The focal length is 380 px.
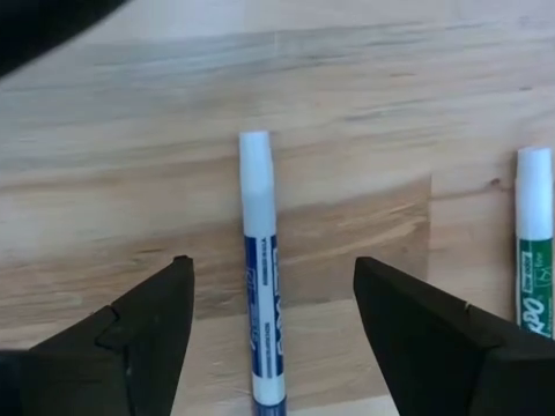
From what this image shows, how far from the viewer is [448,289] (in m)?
0.138

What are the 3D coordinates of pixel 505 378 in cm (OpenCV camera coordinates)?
(3.3, 2.5, 5.8)

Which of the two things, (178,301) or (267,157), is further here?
(267,157)

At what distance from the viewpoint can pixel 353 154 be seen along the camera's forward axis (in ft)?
0.388

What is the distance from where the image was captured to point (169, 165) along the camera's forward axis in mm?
107

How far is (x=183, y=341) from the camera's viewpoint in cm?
9.0

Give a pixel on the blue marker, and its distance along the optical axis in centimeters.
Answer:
(261, 335), 11.8 centimeters

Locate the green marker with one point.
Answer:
[534,260]

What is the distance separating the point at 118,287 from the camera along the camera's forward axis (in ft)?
0.370

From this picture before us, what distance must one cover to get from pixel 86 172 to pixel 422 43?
4.14 inches

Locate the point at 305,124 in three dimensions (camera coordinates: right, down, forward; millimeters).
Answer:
(8, -25, 113)

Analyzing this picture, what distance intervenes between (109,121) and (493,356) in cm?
10.1

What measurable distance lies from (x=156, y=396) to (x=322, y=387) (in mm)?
82

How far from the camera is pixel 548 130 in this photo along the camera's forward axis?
0.427 feet

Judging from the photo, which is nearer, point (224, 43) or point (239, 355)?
point (224, 43)

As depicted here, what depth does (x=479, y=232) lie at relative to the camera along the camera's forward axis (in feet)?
0.442

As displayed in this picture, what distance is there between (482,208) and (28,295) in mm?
150

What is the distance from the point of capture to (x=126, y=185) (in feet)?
0.347
